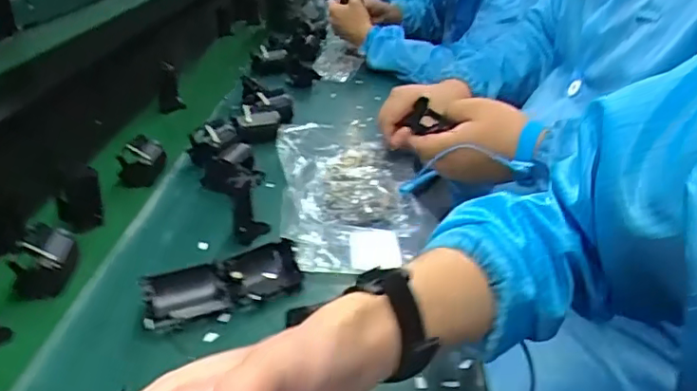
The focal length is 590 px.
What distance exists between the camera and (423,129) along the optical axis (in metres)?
0.68

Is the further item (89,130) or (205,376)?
(89,130)

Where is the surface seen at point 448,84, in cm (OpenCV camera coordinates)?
(14.4, -15.9, 84.3)

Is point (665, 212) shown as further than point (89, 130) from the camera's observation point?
No

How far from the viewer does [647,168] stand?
1.101ft

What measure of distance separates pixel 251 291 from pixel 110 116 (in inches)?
30.61

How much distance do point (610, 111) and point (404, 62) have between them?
2.603ft

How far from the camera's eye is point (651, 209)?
0.33 m

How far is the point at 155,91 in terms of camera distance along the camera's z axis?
107.1 cm

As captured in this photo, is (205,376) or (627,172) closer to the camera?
(205,376)

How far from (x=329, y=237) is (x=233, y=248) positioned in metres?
0.10

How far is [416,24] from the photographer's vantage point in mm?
1465

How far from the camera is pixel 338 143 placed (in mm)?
832

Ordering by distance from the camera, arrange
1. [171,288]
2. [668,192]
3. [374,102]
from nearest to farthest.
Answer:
1. [668,192]
2. [171,288]
3. [374,102]

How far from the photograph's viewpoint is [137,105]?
1.13 metres

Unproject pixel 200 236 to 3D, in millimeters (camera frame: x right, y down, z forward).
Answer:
(-163, 45, 646)

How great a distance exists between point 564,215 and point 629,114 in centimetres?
8.5

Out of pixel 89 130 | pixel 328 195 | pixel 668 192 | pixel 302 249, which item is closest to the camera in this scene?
pixel 668 192

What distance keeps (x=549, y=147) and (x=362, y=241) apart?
21.4cm

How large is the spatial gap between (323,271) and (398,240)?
0.10 metres

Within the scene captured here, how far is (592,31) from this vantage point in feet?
2.33

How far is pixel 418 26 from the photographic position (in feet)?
4.82

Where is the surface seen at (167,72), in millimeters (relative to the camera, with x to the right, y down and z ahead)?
(-316, -215, 1024)
